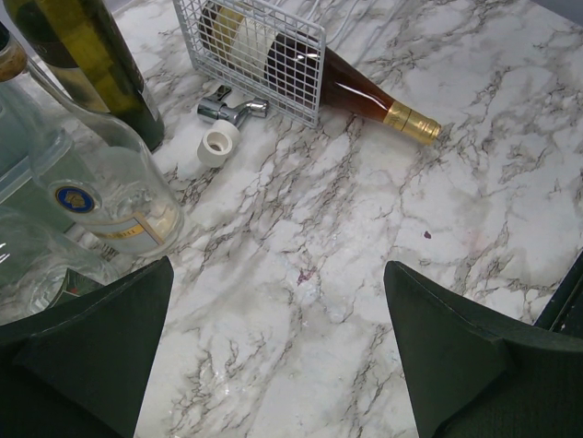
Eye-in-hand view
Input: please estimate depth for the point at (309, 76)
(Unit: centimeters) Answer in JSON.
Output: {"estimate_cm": 41}
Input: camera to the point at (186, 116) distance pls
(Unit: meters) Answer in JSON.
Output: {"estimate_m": 0.48}
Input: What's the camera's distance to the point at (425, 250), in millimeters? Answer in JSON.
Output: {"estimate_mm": 403}
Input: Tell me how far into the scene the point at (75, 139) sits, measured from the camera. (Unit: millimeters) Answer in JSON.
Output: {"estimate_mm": 255}
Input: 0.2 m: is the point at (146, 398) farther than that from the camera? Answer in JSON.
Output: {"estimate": true}
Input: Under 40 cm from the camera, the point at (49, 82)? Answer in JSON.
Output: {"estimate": true}
